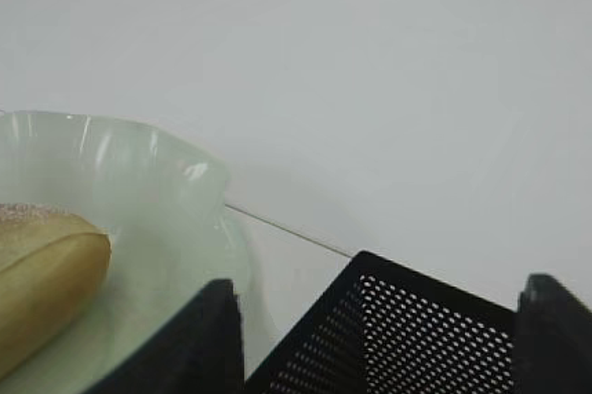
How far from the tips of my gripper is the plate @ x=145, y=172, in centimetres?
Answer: It measures 24.2 centimetres.
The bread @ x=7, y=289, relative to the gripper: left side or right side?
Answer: Easy: left.
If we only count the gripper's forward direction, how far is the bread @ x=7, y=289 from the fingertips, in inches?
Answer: 4.7 inches forward.
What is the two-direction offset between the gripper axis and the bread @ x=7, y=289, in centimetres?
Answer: Shift 13.8 centimetres left and 8.1 centimetres down.
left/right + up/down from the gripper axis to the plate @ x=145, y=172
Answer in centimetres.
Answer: The gripper should go 10.9 centimetres left and 7.3 centimetres down.
